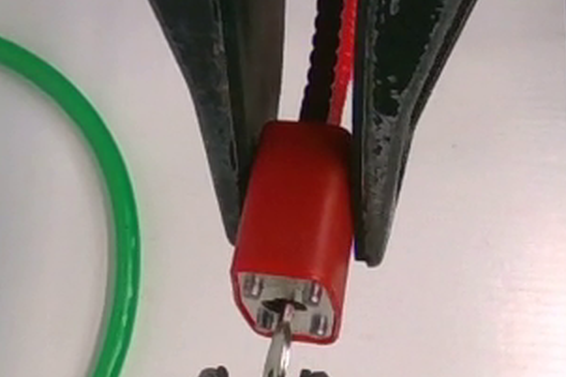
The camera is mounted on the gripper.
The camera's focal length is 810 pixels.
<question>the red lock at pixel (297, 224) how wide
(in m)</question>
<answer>0.019 meters</answer>
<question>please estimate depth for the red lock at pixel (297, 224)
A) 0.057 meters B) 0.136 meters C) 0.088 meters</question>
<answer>B) 0.136 meters</answer>
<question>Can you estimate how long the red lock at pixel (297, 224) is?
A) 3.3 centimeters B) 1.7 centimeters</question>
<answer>A) 3.3 centimeters</answer>
